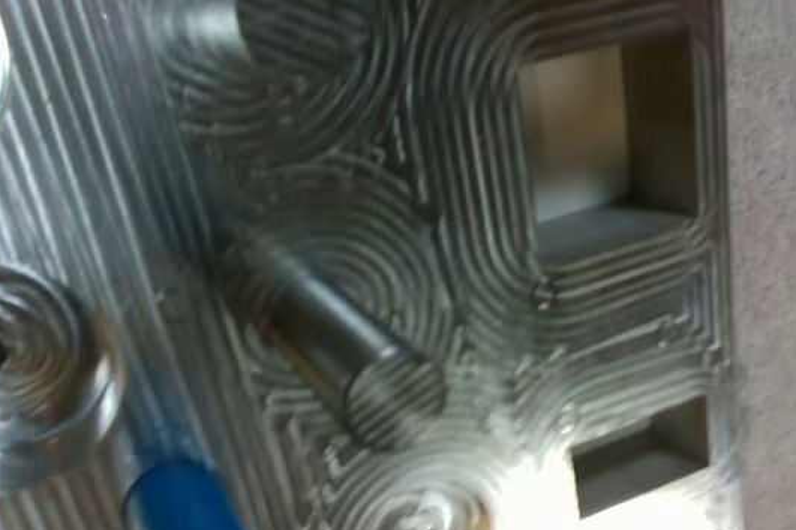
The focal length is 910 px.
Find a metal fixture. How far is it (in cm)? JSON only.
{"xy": [41, 361], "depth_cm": 15.7}
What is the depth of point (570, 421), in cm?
20.5
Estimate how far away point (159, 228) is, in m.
0.154
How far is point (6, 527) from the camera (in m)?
0.161
